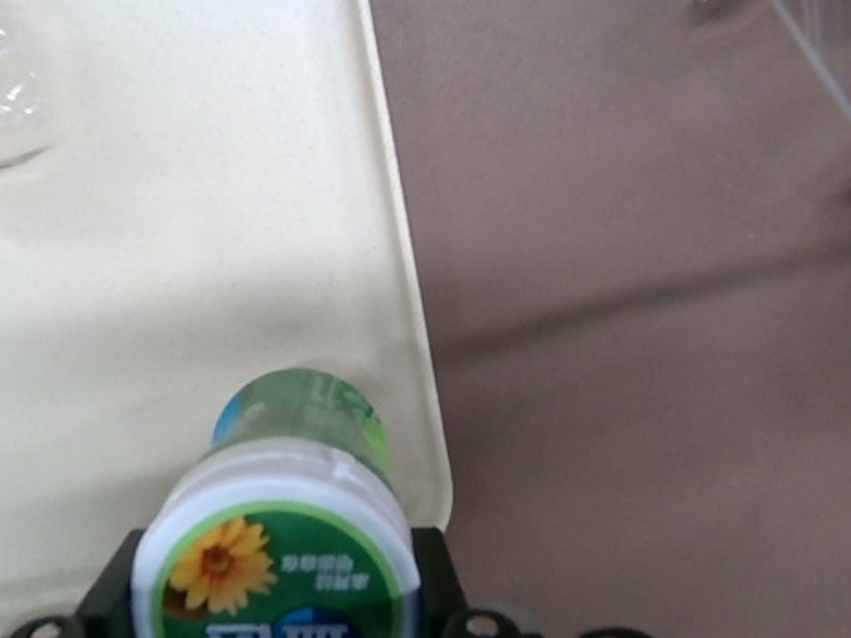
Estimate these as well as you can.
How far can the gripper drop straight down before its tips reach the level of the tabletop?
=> To bring its tips level with the tabletop, the hand must descend 3.8 in.
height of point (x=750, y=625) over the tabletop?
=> Point (x=750, y=625) is 0.0 in above the tabletop.
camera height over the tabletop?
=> The camera is 9.3 in above the tabletop.
